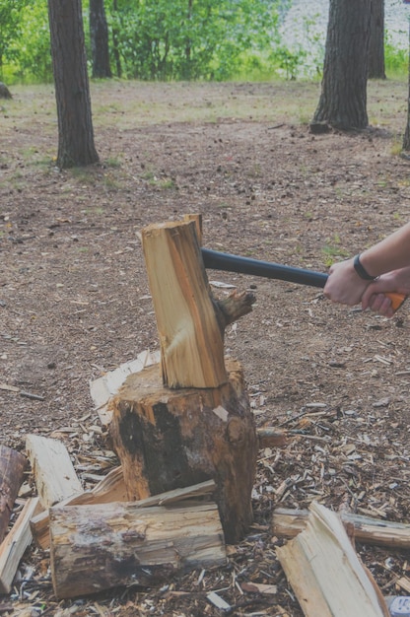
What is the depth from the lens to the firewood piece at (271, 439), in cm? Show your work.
Opposite edges: (257, 438), (286, 438)
Real size parallel to the image plane ≈ 12.2 cm
Size in pixels = 286 - 257 = 29 px
Focal length ≈ 690 px
Distance from the camera = focal length · real size / size in pixels = 690 · 12.2 / 29 = 290.3 cm
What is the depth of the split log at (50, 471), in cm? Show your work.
Opposite edges: (33, 434), (61, 501)
Real size parallel to the image plane ≈ 32.4 cm
Size in pixels = √((61 - 33)² + (501 - 434)²) = 73 px
Distance from the camera = focal length · real size / size in pixels = 690 · 32.4 / 73 = 306.2 cm
